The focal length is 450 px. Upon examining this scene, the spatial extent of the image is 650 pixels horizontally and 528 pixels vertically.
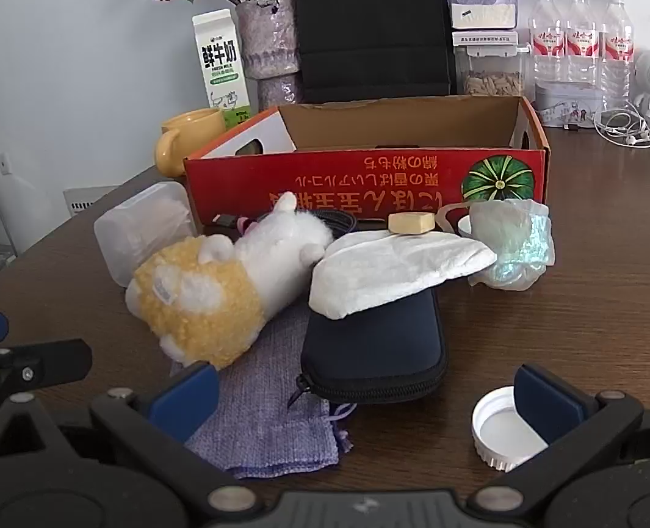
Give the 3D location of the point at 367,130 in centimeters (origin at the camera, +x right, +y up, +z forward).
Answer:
(5.4, 17.6, 57.9)

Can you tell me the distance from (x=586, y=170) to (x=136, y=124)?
104.8cm

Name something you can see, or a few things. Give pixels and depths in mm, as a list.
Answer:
- dark zip case (373, 350): 210 mm
- crumpled plastic bag (520, 246): 255 mm
- open red cardboard box (367, 179): 369 mm
- yellow-and-white plush toy (221, 282): 197 mm
- white lid (501, 429): 190 mm
- white tissue pack (398, 270): 237 mm

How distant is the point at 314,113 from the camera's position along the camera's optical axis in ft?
1.93

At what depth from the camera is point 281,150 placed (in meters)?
0.59

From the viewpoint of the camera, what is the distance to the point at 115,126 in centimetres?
110.9

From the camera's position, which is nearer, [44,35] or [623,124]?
[623,124]

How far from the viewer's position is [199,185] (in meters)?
0.43

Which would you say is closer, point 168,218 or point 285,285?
point 285,285

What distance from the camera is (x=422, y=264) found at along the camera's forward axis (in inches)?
9.47

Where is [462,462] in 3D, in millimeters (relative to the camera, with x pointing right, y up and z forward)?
(61, -91, 185)

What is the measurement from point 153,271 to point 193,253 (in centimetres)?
2.1

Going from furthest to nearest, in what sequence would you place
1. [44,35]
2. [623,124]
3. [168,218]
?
[44,35] > [623,124] > [168,218]

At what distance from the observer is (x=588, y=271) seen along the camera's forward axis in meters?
0.29

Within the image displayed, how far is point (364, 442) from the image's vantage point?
0.21 meters

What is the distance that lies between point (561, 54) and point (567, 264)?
1.697 ft

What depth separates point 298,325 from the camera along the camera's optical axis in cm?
27.4

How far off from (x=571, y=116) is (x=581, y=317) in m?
0.48
